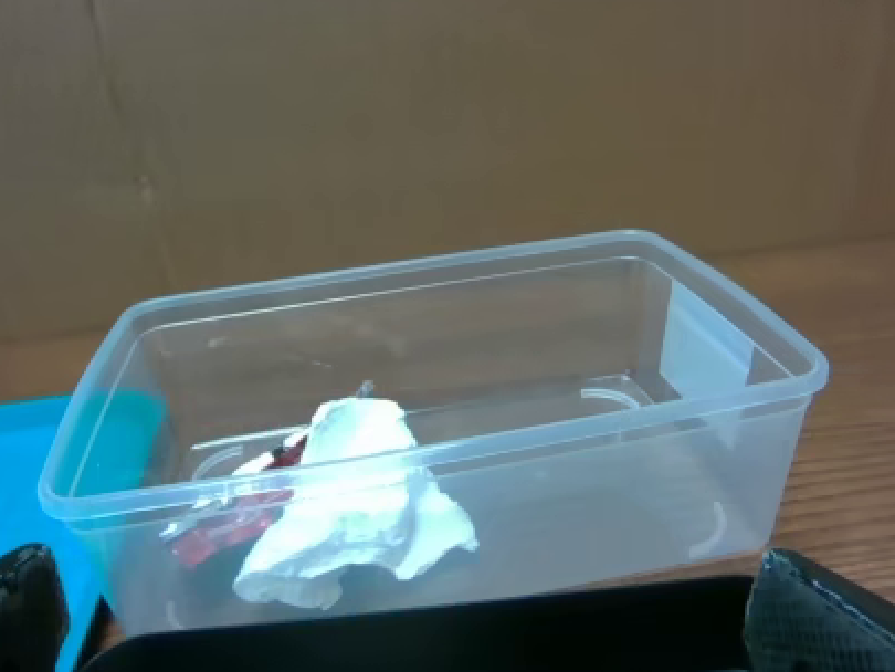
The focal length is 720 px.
Work out how far left or right the white tissue located at (376, 520) is from the claw. Give it in cm.

left: 1.1

How far should I advance the hand so its fingertips are level with the white tissue located at (376, 520) in cm? Just the number.

15.6

